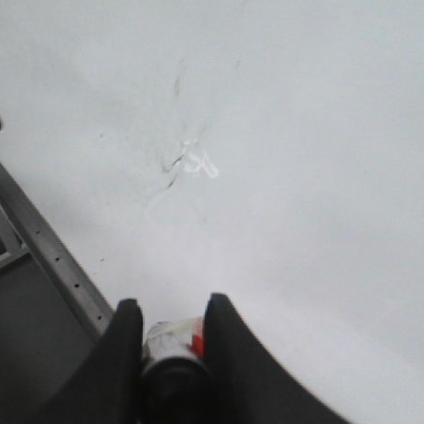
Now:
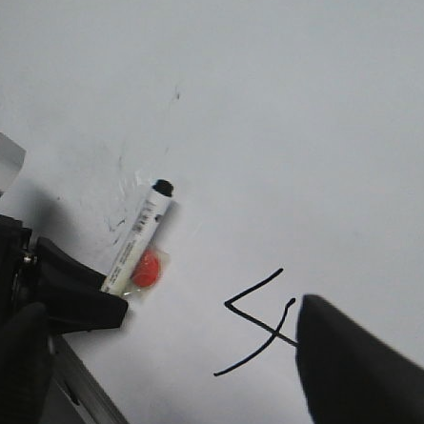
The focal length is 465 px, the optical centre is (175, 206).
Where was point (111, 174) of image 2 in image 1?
[166, 102]
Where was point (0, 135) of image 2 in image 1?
moved
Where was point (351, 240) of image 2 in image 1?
out of view
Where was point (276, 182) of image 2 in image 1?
[398, 96]
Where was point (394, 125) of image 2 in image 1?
out of view
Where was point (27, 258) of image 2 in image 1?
moved
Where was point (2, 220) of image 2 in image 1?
moved
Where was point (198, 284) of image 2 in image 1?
[281, 236]
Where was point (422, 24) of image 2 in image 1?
out of view
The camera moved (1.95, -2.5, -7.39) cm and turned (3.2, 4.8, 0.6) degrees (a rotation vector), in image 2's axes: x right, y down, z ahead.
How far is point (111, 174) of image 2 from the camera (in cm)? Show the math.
Same point in image 1: (166, 102)
Lens distortion: small
With the camera's turn undone = (166, 102) rotated by (-3.2, -4.8, -0.6) degrees = (126, 129)
Disparity in y = 129 - 174 = -45 px
Pixels from centre = 129 - 206 = -77 px
Depth = (focal length * move down - pixels from centre * move ahead) / disparity = (465 * (-2.5) - (-77) * (-7.39)) / (-45) = (-1162.5 - 569.03) / (-45) = -1731.53 / (-45) = 38.5 cm
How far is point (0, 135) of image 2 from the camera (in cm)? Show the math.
Same point in image 1: it moved, so can't triangulate
Depth ≈ 28.3 cm
